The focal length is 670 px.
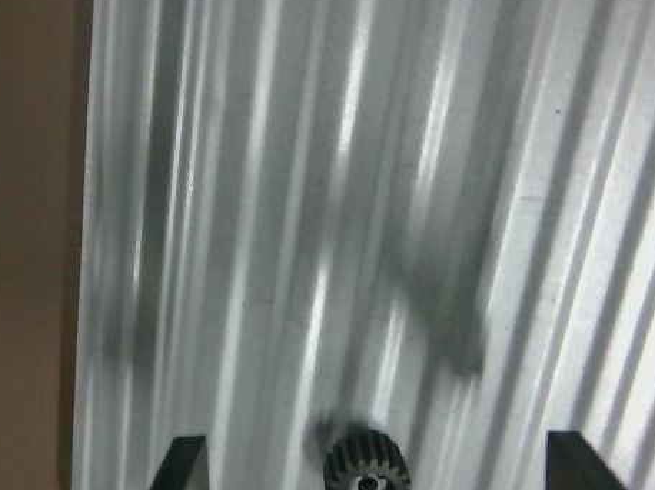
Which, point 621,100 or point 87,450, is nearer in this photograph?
point 621,100

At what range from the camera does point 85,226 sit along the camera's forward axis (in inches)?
6.27

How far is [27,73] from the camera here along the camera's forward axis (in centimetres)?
15.0

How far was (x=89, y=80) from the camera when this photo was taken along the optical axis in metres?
0.149

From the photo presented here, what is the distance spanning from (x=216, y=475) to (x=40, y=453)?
48 millimetres

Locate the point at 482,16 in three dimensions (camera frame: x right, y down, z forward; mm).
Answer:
(34, -50, 144)

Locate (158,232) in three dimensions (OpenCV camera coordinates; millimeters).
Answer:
(-41, -3, 160)

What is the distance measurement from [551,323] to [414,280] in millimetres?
36

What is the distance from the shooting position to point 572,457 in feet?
0.446

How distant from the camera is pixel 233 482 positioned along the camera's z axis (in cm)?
18.3

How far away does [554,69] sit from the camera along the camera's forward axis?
0.148 metres

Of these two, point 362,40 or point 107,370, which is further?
point 107,370

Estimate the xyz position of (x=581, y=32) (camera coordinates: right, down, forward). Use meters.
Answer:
(0.056, -0.047, 0.145)

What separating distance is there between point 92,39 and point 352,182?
0.066 metres

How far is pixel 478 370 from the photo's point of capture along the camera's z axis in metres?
0.171

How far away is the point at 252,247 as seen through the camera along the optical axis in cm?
16.1

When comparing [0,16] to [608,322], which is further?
[608,322]

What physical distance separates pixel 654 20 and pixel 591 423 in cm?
10.1

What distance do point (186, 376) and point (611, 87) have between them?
124mm

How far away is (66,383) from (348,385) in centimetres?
7.4

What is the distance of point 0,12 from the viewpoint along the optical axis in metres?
0.145
